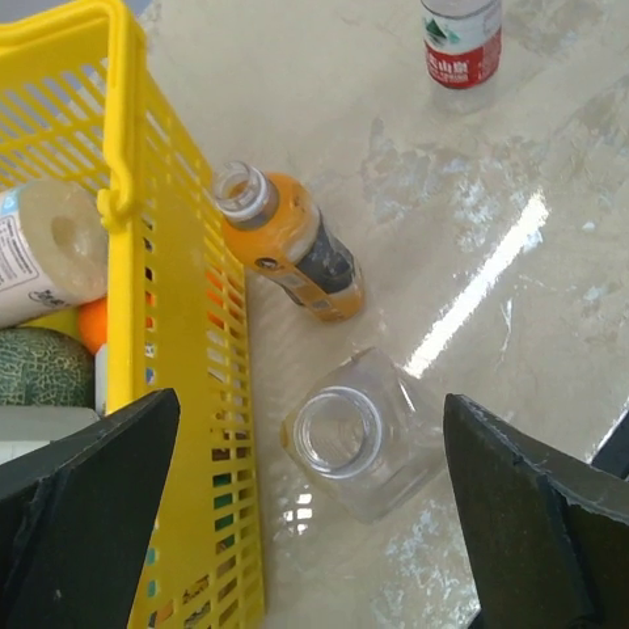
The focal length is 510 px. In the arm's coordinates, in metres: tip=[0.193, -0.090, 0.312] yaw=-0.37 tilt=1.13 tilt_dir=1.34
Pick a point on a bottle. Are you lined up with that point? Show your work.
Bottle: pixel (277, 232)
Going straight down, the gripper lands at: (371, 423)
Error right in the image ≈ -0.061 m
Error up in the image ≈ 0.114 m
Image right, in the arm's axes = (cos(yaw), sin(yaw)) = (cos(-0.37), sin(-0.37)) = (0.932, -0.362)
Image up, in the arm's axes = (-sin(yaw), cos(yaw)) = (0.362, 0.932)
Move = error right · image right + error up · image up = -0.061 · (0.932, -0.362) + 0.114 · (0.362, 0.932) = (-0.016, 0.128) m
Target = tip + move = (0.193, -0.090) + (-0.016, 0.128) = (0.177, 0.038) m
Length of the move = √((-0.016)² + 0.128²) = 0.129 m
Lined up (within 0.02 m)? 0.129 ≥ 0.02, so no
